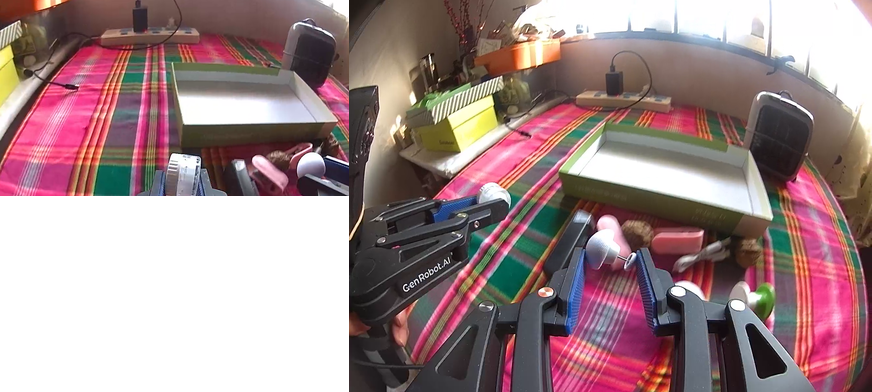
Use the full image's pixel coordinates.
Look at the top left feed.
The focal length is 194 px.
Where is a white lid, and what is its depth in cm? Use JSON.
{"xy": [183, 175], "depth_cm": 10.4}
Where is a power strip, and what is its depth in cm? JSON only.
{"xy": [150, 35], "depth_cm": 44.2}
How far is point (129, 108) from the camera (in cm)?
26.1
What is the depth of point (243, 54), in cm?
45.5
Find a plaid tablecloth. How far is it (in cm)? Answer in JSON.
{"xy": [105, 132], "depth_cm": 22.6}
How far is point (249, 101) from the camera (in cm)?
29.1
